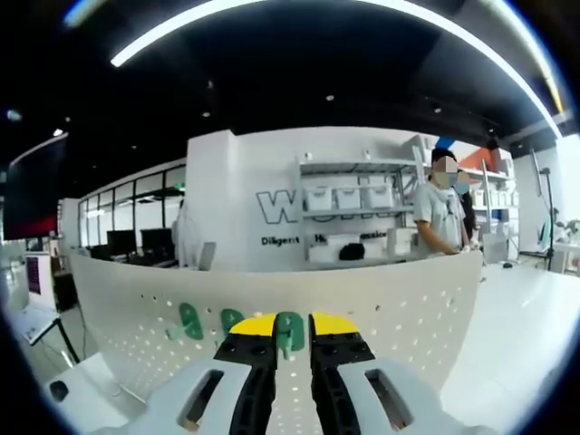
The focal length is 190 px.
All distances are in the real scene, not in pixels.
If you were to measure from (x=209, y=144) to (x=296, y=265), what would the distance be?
221.0 centimetres

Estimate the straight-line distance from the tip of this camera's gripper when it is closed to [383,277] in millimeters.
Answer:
69

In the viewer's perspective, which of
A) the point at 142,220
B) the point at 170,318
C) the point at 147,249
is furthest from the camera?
the point at 142,220

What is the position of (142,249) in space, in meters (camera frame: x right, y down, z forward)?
(-2.726, 0.456, 2.670)

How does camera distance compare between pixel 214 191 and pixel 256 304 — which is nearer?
pixel 256 304

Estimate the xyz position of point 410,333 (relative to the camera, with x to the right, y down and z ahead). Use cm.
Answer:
(11.9, 11.1, 14.5)

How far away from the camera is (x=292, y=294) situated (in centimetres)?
15.3

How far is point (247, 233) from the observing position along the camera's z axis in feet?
8.916

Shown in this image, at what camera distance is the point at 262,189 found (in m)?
2.702

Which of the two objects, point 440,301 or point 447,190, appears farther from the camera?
point 447,190

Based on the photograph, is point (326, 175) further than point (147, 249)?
No

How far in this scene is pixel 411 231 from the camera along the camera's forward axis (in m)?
2.061

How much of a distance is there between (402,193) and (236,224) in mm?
2436

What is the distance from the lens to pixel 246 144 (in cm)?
271.8

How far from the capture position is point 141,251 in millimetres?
2542

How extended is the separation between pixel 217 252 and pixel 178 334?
8.260ft

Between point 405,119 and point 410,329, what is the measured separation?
312.4 centimetres

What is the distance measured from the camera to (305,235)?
2.607 m

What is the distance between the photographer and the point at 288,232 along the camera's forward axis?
267.9cm

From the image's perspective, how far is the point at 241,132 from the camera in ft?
8.753

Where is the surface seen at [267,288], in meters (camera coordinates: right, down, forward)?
(-0.022, 0.054, 0.154)

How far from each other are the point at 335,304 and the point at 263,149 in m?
2.855

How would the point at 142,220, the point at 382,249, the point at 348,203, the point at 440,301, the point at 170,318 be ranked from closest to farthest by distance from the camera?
the point at 440,301
the point at 170,318
the point at 348,203
the point at 382,249
the point at 142,220

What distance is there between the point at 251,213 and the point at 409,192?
7.685 ft

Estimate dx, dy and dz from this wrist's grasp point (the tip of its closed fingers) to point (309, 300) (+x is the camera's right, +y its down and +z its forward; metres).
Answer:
(0.002, 0.008, 0.024)

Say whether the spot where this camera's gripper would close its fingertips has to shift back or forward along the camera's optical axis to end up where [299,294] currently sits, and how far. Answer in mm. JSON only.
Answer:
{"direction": "forward", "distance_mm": 25}

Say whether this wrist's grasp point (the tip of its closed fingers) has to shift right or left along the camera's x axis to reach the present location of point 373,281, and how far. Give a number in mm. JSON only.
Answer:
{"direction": "right", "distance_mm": 57}
